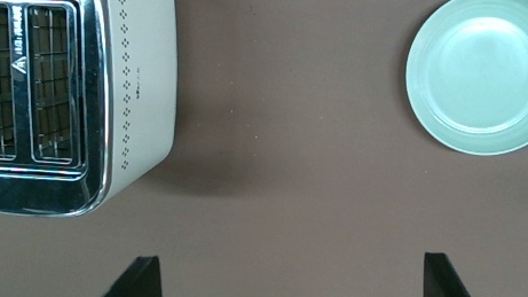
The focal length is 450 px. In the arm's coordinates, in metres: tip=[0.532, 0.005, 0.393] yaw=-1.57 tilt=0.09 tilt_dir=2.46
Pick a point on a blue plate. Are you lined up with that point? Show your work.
Blue plate: pixel (491, 57)
Where the gripper would land: (332, 96)
Offset right in the picture ≈ 0.196 m
Offset up in the picture ≈ 0.046 m
Picture right, in the arm's axes = (cos(yaw), sin(yaw)) = (cos(-1.57), sin(-1.57)) = (0.001, -1.000)
Picture up, in the arm's axes = (-sin(yaw), cos(yaw)) = (1.000, 0.001)
Move = offset right × picture right + offset up × picture up = 0.196 × (0.001, -1.000) + 0.046 × (1.000, 0.001) = (0.046, -0.196) m
Goal = tip + move = (0.532, 0.005) + (0.046, -0.196) = (0.578, -0.191) m
Distance to move = √(0.046² + (-0.196)²) = 0.201 m
Lined up (within 0.02 m)? 0.201 ≥ 0.02, so no
